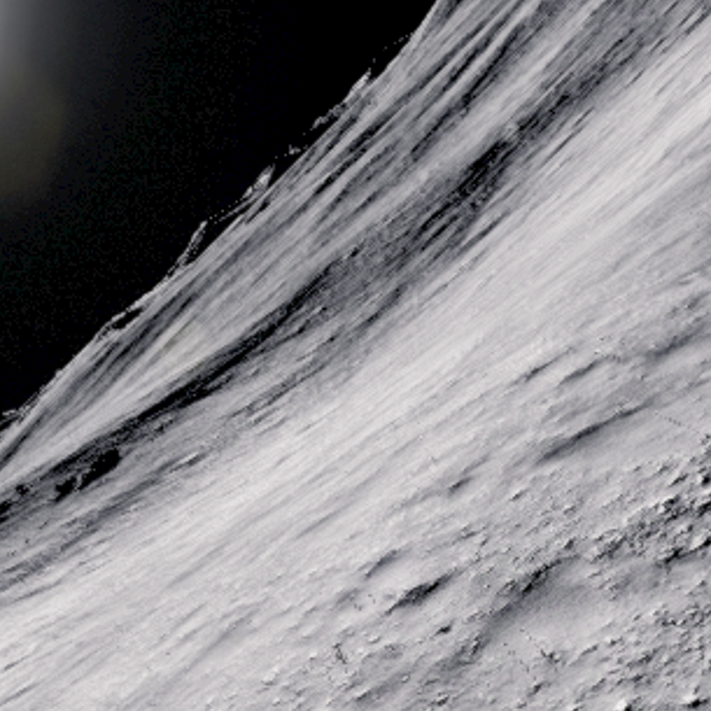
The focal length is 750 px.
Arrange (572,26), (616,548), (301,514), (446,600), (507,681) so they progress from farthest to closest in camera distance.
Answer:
(572,26)
(301,514)
(446,600)
(616,548)
(507,681)

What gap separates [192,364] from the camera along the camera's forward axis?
2185 inches

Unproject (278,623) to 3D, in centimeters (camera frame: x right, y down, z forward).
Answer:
(-82, 282, 751)

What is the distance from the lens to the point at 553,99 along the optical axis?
44441mm

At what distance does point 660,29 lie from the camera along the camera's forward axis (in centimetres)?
3863

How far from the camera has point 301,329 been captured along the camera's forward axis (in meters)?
43.6

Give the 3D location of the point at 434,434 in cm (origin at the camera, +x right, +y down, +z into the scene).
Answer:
(108, 118, 1087)

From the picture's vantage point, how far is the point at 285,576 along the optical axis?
350 inches

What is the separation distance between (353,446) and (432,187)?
38150 mm

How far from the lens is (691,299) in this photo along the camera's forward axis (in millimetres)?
9710

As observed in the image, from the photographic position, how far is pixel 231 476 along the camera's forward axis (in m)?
23.7

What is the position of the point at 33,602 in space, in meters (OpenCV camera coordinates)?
(-10.66, 8.16, 22.83)

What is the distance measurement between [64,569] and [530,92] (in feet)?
135

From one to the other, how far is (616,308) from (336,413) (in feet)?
39.7

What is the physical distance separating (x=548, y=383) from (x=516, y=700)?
5765 millimetres

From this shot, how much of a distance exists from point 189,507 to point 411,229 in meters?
26.6

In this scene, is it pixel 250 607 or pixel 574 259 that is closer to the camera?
pixel 250 607

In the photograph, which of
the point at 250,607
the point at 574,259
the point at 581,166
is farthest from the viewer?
the point at 581,166

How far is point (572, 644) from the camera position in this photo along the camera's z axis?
4.69m

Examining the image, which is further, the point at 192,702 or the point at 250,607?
the point at 250,607

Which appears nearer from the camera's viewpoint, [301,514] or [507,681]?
[507,681]

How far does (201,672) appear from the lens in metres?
7.53

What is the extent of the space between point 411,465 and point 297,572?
90.3 inches
